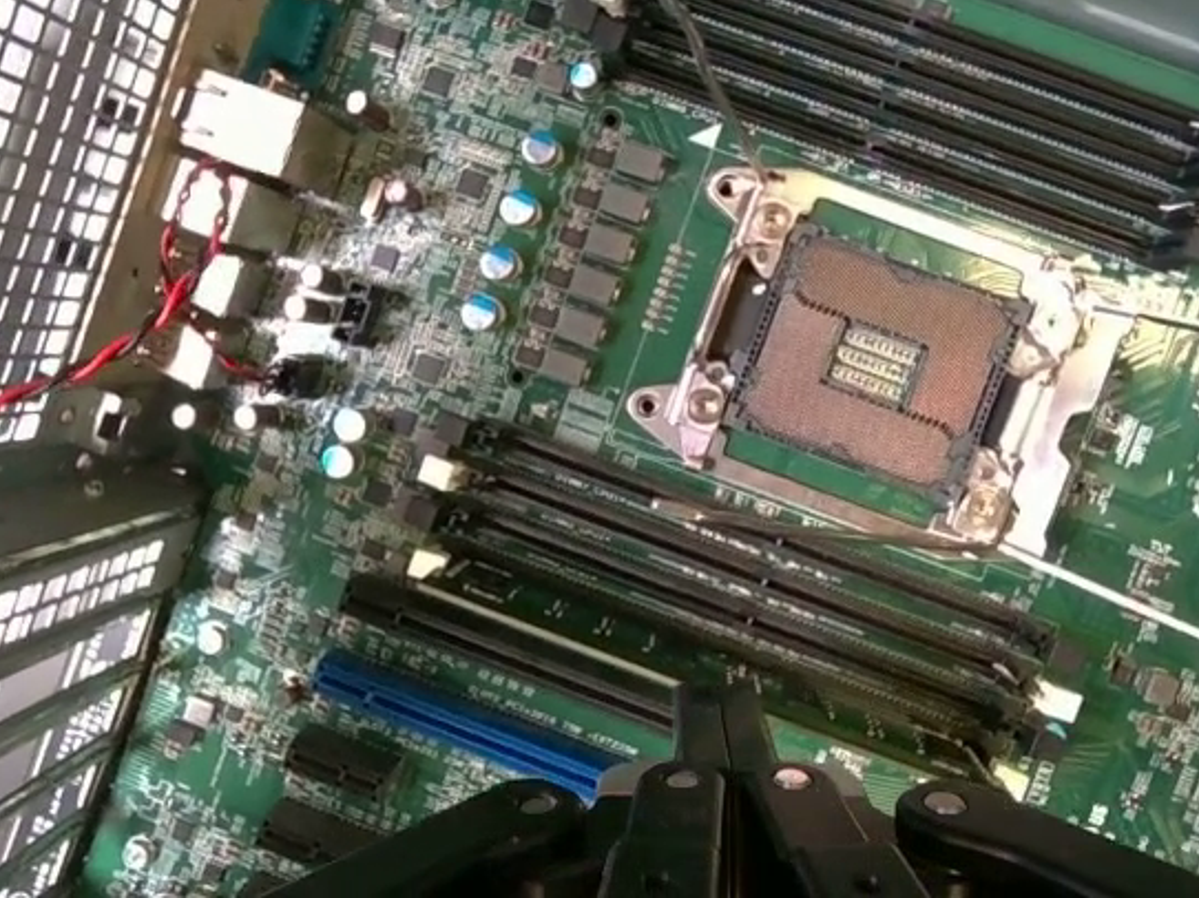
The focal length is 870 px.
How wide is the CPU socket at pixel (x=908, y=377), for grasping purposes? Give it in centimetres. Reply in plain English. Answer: The span of the CPU socket at pixel (x=908, y=377) from edge to edge is 8.6 cm.
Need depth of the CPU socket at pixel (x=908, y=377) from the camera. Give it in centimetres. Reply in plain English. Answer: The estimated depth of the CPU socket at pixel (x=908, y=377) from the camera is 20.8 cm.
